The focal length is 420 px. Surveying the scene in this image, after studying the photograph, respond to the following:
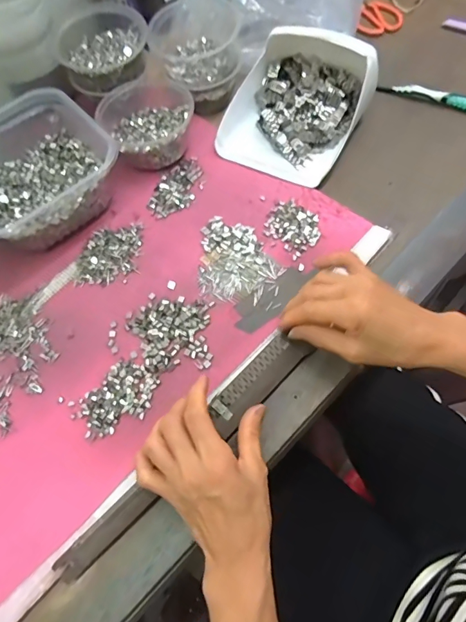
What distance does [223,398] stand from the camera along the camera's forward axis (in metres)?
0.376

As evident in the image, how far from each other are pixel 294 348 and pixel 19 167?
15.79 inches

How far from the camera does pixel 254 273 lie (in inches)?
17.36

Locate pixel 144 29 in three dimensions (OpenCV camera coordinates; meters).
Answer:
(-0.110, -0.351, 0.520)

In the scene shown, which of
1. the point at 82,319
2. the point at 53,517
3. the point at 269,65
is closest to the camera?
the point at 53,517

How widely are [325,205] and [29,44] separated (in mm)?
405

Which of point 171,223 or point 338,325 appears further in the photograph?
point 171,223

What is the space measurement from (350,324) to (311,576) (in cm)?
33.2

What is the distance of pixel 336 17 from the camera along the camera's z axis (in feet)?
1.990

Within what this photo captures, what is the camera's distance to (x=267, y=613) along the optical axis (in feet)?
0.995

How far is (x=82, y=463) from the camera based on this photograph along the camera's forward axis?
37.4 cm

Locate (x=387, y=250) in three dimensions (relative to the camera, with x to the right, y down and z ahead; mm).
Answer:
(167, -65, 453)

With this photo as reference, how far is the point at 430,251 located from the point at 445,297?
69.3 centimetres

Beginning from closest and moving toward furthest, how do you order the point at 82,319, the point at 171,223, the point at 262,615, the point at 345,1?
the point at 262,615 → the point at 82,319 → the point at 171,223 → the point at 345,1

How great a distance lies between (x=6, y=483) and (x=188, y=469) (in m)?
0.177

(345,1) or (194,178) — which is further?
(345,1)

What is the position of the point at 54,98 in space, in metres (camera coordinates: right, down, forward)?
(-0.209, -0.248, 0.489)

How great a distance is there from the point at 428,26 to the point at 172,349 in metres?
0.623

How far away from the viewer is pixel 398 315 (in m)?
0.333

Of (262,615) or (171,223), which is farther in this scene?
(171,223)

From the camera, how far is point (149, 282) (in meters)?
0.449

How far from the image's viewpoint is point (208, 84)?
21.08 inches

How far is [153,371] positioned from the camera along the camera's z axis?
403 mm
